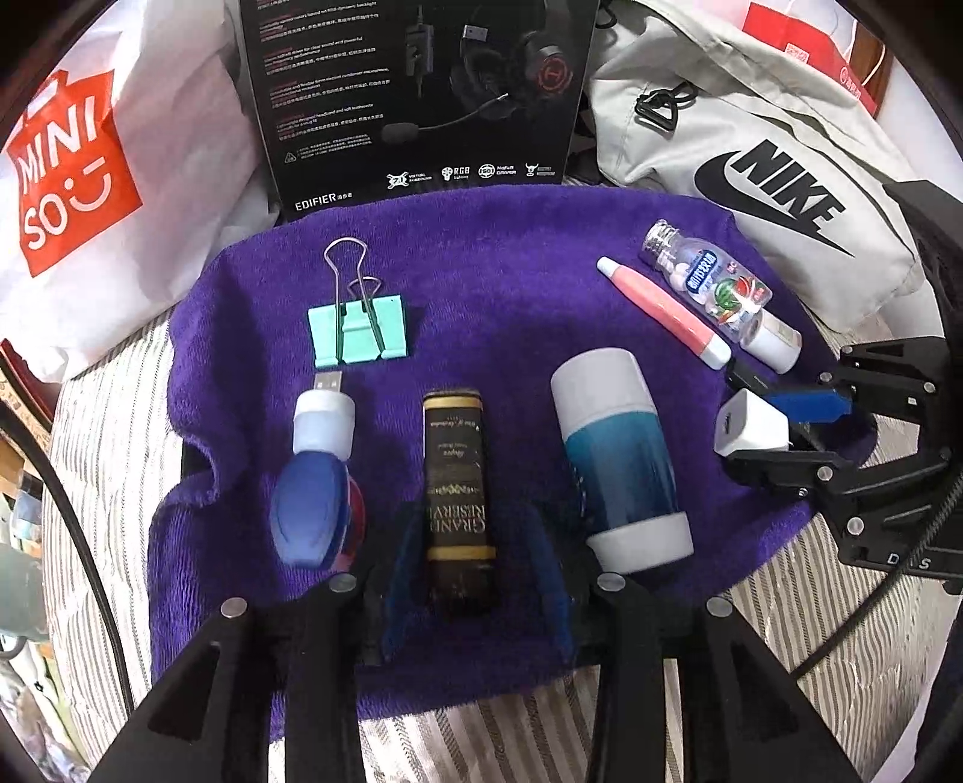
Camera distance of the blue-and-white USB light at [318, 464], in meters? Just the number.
0.101
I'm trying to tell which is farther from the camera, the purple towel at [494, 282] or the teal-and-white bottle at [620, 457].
purple towel
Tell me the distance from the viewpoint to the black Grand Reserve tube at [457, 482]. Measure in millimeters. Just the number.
124
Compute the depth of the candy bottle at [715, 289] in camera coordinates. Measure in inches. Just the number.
6.5
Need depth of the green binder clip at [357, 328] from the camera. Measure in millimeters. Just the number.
147
